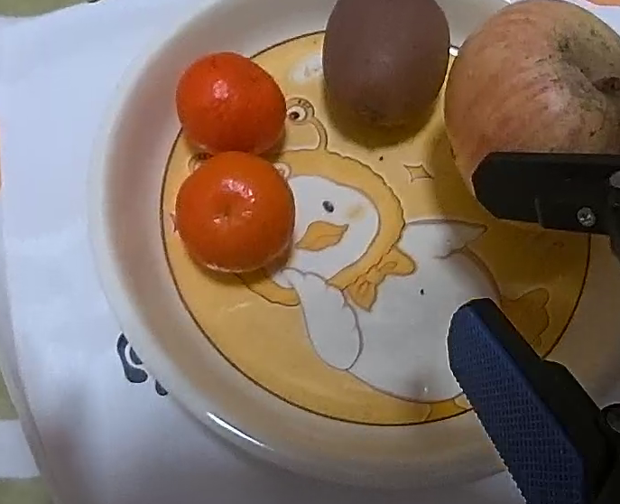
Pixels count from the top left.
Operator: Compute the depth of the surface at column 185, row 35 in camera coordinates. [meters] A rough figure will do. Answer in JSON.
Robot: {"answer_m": 0.19}
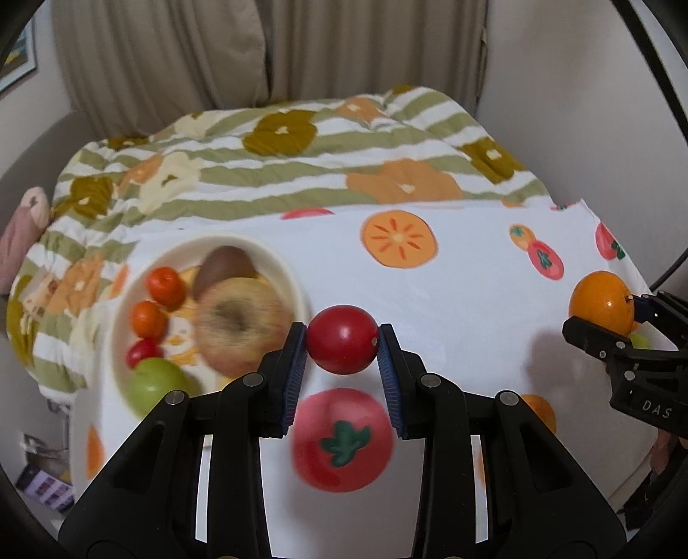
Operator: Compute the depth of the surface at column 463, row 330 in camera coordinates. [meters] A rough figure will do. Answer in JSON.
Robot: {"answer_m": 0.21}
